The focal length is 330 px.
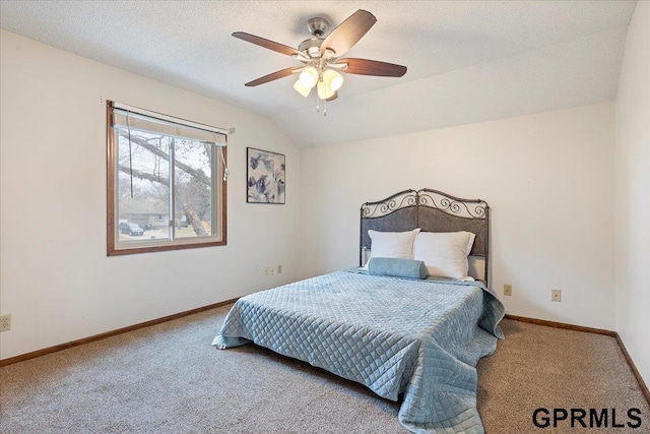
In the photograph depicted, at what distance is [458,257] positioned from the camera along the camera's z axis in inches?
125

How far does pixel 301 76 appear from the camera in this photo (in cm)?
214

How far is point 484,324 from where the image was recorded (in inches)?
112

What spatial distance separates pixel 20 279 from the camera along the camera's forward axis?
92.4 inches

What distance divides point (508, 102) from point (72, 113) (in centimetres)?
375

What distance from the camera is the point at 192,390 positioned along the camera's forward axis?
1.96 m

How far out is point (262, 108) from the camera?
3.91m

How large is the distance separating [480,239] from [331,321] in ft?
6.76

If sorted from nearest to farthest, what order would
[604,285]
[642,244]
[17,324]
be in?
[642,244]
[17,324]
[604,285]

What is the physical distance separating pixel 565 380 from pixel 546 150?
2.01m

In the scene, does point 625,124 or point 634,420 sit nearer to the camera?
point 634,420

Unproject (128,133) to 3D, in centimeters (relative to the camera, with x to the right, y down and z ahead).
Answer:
(-178, -75, 297)

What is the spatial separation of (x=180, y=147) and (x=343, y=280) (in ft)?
7.03

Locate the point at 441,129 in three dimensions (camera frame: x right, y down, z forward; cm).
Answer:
(128, -96, 362)

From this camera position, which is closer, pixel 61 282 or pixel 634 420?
pixel 634 420

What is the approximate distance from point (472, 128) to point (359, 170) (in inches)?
54.8

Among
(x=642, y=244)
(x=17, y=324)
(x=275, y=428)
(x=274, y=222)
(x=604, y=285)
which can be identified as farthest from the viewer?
(x=274, y=222)

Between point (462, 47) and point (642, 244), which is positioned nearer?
point (642, 244)

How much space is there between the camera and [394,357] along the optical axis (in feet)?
5.73

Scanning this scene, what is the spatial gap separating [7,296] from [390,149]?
12.1ft

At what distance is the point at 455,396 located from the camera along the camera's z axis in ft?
5.59

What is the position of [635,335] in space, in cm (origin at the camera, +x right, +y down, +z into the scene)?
(203, 78, 214)

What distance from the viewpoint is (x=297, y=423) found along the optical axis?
5.44ft
